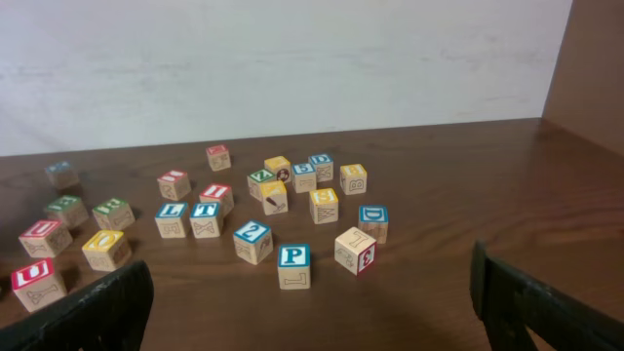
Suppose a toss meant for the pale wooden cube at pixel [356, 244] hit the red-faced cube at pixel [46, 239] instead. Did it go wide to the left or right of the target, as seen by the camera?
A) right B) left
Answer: B)
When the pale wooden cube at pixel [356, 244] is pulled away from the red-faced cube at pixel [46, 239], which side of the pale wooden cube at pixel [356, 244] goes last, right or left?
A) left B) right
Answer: A)
